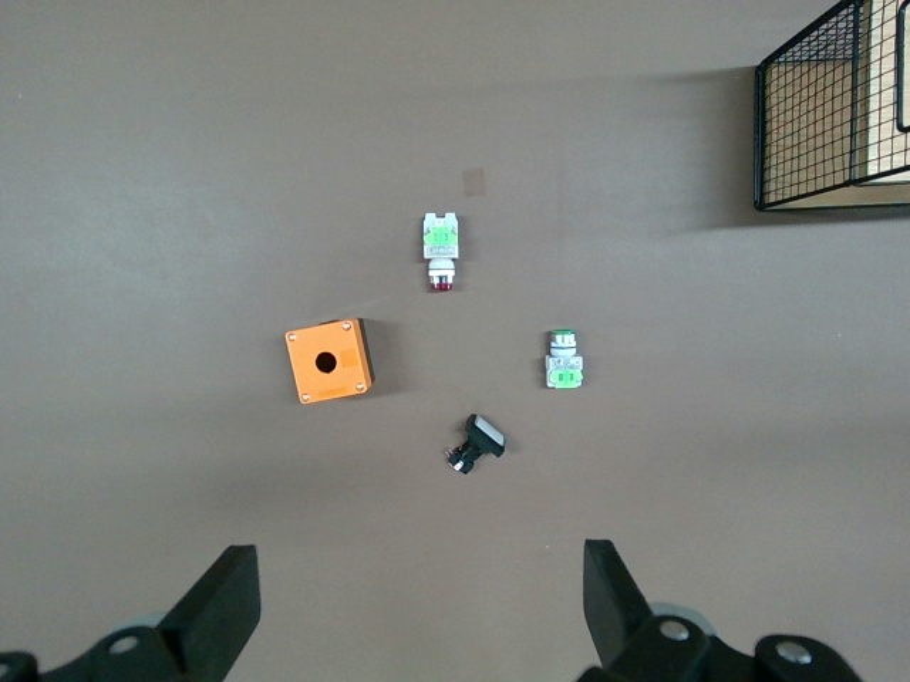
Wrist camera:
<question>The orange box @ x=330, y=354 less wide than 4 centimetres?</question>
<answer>no</answer>
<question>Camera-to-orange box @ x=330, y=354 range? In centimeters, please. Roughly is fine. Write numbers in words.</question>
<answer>fifty-seven centimetres</answer>
